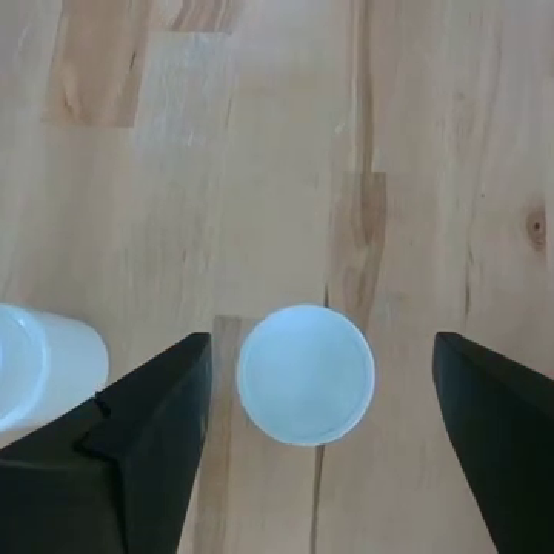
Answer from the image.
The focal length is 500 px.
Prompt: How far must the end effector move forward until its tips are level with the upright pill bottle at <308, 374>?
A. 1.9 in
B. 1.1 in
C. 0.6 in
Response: C.

